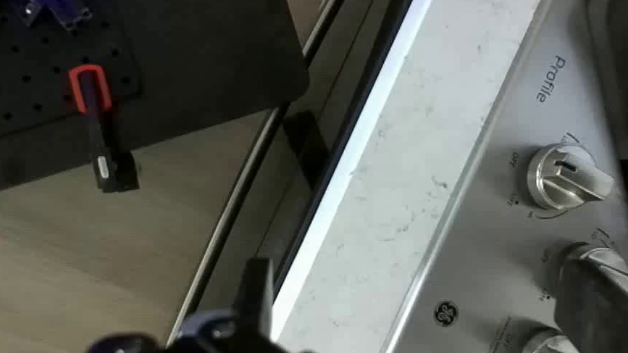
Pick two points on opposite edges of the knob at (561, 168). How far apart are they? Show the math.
Actual size ≈ 4.3 cm
Edges: (554, 143), (574, 208)
Size in the image = sqrt((574 - 554)^2 + (208 - 143)^2) = 68 px
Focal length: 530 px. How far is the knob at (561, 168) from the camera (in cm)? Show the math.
Depth = focal length * actual size / size in the image = 530 * 4.3 / 68 = 33.5 cm
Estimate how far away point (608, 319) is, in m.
0.13
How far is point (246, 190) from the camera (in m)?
0.53
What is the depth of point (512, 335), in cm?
35.6
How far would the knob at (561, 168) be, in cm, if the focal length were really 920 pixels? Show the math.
Depth = focal length * actual size / size in the image = 920 * 4.3 / 68 = 58.2 cm
